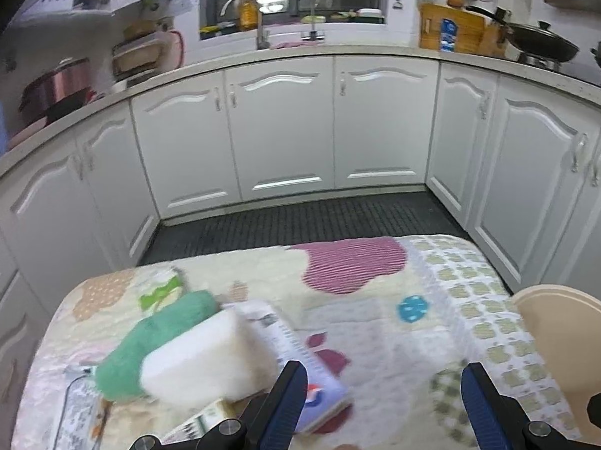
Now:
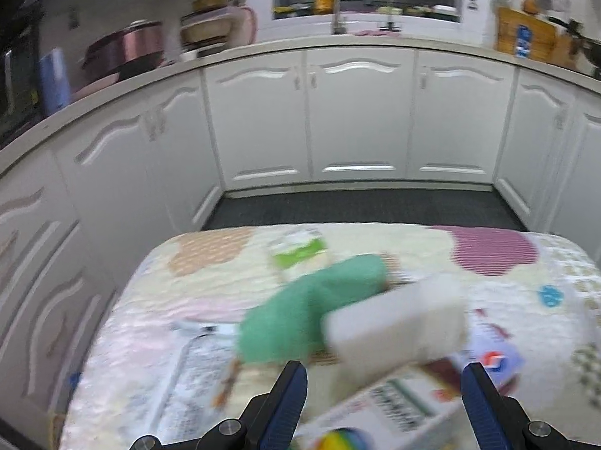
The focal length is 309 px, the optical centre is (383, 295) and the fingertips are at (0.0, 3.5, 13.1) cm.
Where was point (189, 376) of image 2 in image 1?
[71, 412]
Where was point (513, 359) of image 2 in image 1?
[334, 391]
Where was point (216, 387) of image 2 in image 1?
[91, 421]
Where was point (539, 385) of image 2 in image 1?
[379, 418]
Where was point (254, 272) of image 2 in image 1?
[132, 313]
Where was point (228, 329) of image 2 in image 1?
[94, 371]
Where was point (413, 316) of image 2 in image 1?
[194, 357]
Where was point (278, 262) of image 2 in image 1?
[141, 304]
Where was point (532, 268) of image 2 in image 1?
[397, 279]
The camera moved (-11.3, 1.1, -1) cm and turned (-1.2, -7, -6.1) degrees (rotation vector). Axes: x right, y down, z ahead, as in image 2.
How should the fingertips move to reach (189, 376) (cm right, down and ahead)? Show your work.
Match in image 1: (71, 412)
Lens distortion: too large to triangulate
Estimated depth ≈ 18.3 cm
Right of the camera ≈ -13.9 cm
Down from the camera ≈ 5.8 cm
Offset = (right, down, depth) - fingertips = (-13.9, 5.8, 18.3) - (0.0, 3.5, 13.1) = (-13.9, 2.3, 5.2) cm
Between the fingers? no
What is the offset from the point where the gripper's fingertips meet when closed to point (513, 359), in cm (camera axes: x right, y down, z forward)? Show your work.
Match in image 1: (334, 391)
Lens distortion: too large to triangulate
Estimated depth ≈ 21.7 cm
Right of the camera ≈ 9.9 cm
Down from the camera ≈ 4.9 cm
Offset = (right, down, depth) - fingertips = (9.9, 4.9, 21.7) - (0.0, 3.5, 13.1) = (9.9, 1.4, 8.6) cm
Between the fingers? no
